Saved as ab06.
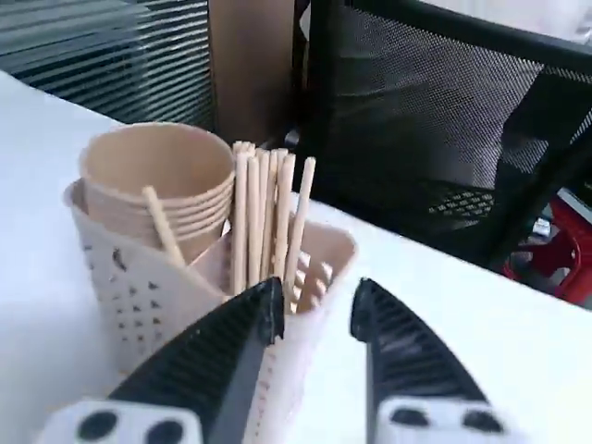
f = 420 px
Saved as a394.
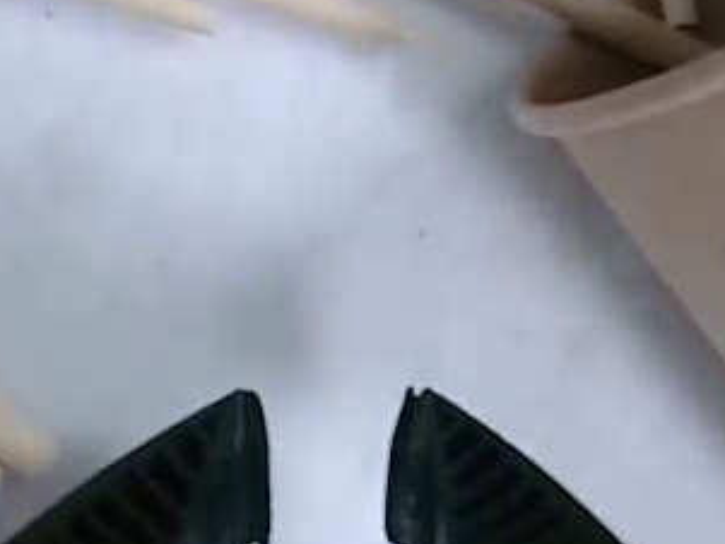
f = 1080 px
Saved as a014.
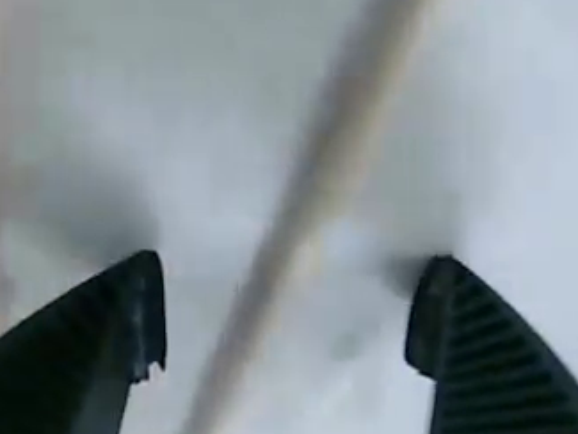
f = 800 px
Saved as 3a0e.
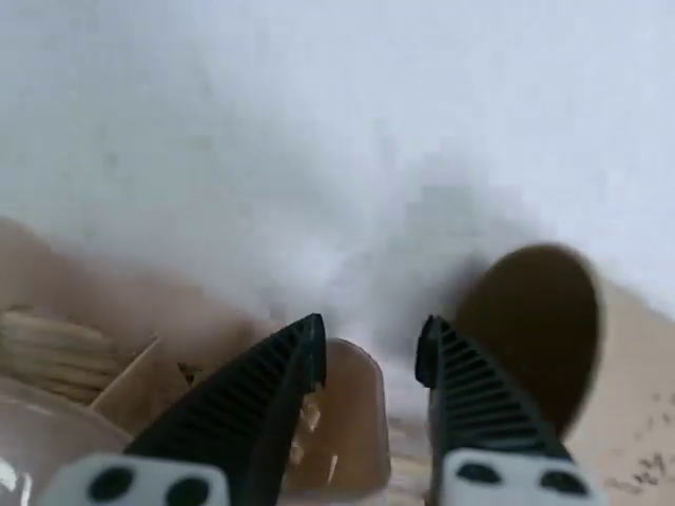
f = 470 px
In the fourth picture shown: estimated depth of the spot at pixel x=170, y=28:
15.4 centimetres
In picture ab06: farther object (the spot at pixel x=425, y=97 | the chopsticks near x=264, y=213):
The spot at pixel x=425, y=97
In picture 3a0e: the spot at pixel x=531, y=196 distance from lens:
16.2 centimetres
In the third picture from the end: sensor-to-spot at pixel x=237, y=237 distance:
15.4 centimetres
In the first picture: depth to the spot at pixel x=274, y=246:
24.1 centimetres
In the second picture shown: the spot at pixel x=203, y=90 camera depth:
15.5 centimetres
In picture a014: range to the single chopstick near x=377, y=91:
12.1 centimetres
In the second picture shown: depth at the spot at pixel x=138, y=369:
14.9 centimetres
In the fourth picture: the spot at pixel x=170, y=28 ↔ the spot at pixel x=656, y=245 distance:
17.9 centimetres
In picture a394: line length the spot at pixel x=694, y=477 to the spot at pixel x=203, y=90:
9.7 centimetres
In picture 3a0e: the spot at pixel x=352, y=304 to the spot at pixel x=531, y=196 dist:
7.2 centimetres
